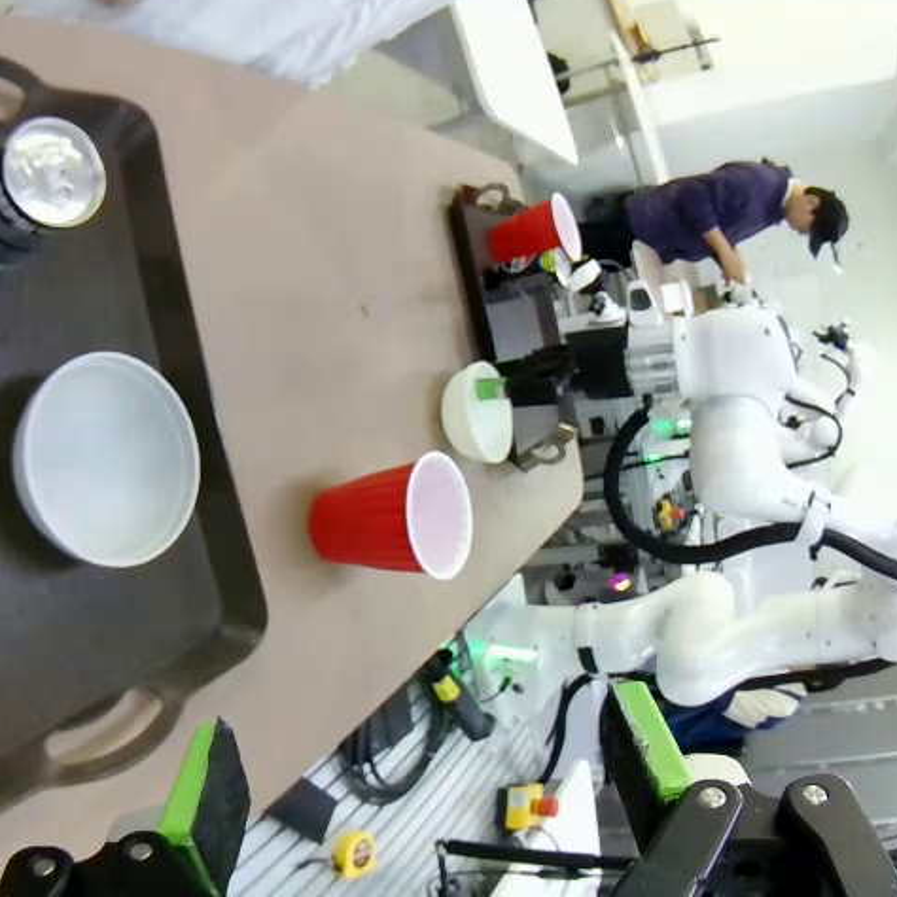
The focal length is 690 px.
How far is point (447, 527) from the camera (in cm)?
55.7
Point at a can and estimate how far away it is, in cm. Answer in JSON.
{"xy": [44, 186], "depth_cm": 24.4}
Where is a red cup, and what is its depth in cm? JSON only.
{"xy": [402, 519], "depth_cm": 48.8}
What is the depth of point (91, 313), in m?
0.392
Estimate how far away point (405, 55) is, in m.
2.516
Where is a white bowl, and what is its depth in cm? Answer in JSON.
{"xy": [103, 443], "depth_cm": 36.8}
